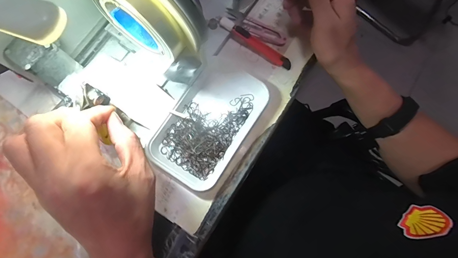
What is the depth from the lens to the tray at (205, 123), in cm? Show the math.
Edge pixels: (244, 71), (172, 176)
Actual size parallel to the image plane ~ 17.9 cm
Size in pixels = sqrt((244 - 172)**2 + (176 - 71)**2) = 127 px
Focal length ~ 260 px
Depth = focal length * actual size / size in pixels = 260 * 17.9 / 127 = 36.6 cm
